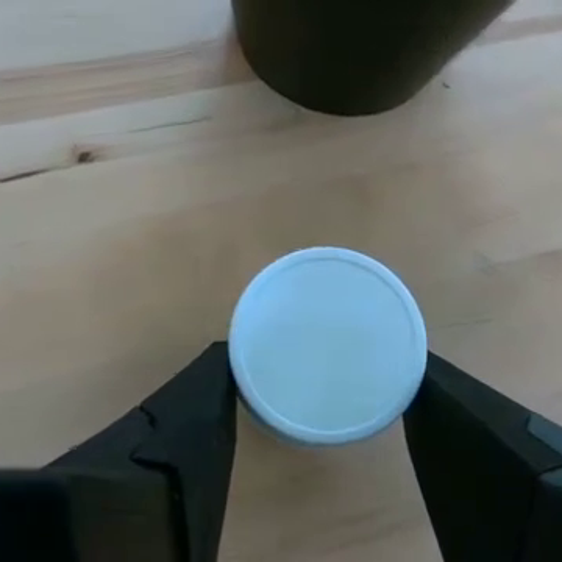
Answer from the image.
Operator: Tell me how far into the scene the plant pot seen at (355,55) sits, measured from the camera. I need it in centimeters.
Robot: Roughly 15.0 cm from the viewpoint.
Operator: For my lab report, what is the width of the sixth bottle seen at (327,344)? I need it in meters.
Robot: It's about 0.037 m across.
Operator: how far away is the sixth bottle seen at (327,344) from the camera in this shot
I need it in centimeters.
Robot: 9.4 cm.
